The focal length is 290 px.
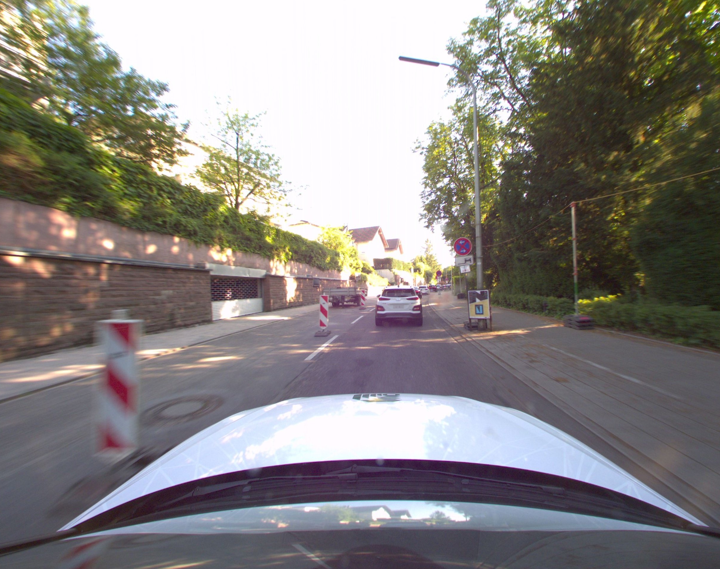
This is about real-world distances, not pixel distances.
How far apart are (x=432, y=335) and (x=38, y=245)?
34.4 feet

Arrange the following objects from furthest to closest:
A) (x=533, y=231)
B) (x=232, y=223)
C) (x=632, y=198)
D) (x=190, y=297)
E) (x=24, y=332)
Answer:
(x=232, y=223)
(x=190, y=297)
(x=533, y=231)
(x=632, y=198)
(x=24, y=332)

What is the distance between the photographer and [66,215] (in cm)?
817

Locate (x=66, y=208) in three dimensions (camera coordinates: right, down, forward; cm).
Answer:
(-790, -203, 815)

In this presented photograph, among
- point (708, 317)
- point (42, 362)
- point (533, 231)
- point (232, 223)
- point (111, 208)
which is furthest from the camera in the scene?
point (232, 223)

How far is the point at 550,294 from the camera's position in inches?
453

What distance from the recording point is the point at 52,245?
7.79m

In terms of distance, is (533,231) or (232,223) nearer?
(533,231)

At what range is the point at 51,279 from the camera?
7.24 metres

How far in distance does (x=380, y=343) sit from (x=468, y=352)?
2.29 metres

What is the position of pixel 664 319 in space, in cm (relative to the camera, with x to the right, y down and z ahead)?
(636, 72, 573)

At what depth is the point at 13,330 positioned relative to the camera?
6.47 metres

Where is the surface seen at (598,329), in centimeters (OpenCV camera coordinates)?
(629, 118, 729)

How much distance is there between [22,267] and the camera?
6715 mm

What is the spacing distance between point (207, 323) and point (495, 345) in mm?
11275

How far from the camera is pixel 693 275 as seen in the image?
19.3ft

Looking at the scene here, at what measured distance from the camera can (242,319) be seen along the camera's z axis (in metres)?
14.1

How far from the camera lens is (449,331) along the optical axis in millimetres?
9219

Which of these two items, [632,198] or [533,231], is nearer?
[632,198]

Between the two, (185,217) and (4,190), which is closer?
(4,190)

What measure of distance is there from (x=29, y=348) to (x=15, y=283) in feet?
4.73

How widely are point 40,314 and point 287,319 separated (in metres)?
8.05

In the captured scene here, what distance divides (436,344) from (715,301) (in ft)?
18.9
